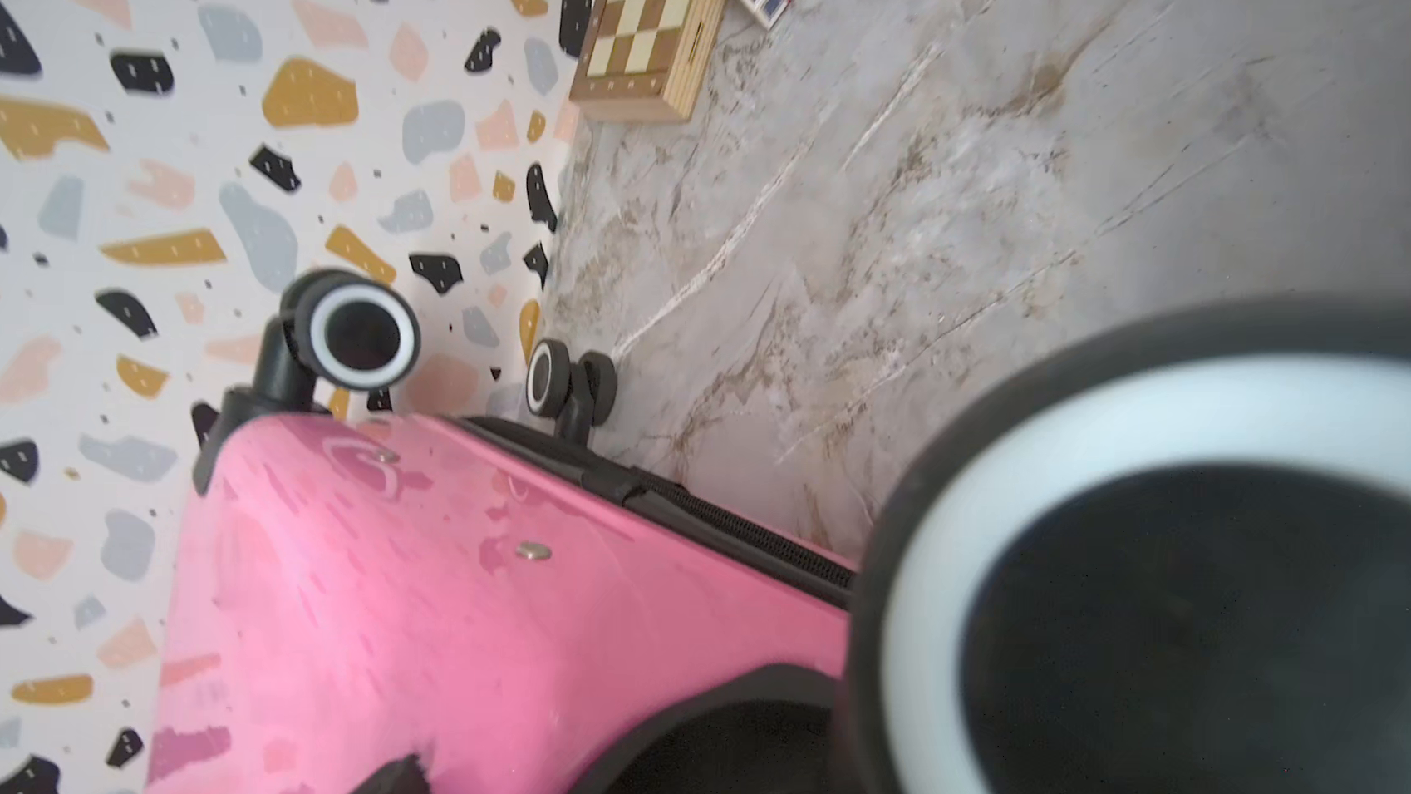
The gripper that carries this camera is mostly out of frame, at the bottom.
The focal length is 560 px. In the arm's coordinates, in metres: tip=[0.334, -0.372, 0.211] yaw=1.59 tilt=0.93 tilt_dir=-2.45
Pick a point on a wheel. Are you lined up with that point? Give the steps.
Wheel: pixel (595, 362)
Going straight down, the gripper lands at: (999, 664)
Offset right in the picture ~ -0.243 m
Offset up in the picture ~ 0.182 m
Picture right, in the arm's axes = (cos(yaw), sin(yaw)) = (cos(1.59), sin(1.59)) = (-0.019, 1.000)
Picture up, in the arm's axes = (-sin(yaw), cos(yaw)) = (-1.000, -0.019)
Move = offset right * picture right + offset up * picture up = -0.243 * (-0.019, 1.000) + 0.182 * (-1.000, -0.019) = (-0.177, -0.246) m
Target = tip + move = (0.334, -0.372) + (-0.177, -0.246) = (0.157, -0.618) m
Distance to move = sqrt((-0.177)**2 + (-0.246)**2) = 0.303 m
Lined up (within 0.02 m)? 0.303 >= 0.02, so no
